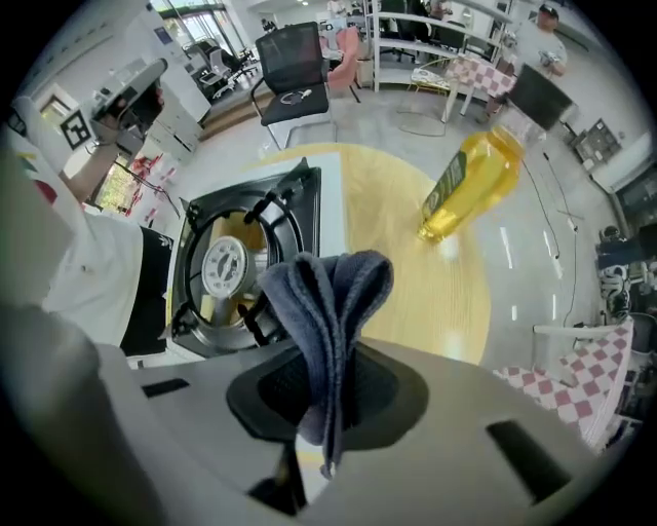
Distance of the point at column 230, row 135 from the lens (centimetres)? 158.8 centimetres
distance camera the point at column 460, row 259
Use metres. 0.179 metres
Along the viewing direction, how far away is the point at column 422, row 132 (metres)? 1.096 metres
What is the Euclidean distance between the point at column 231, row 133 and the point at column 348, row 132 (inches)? 67.1 inches
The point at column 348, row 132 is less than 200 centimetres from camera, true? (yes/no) yes
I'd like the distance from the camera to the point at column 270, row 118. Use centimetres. 82.0 centimetres
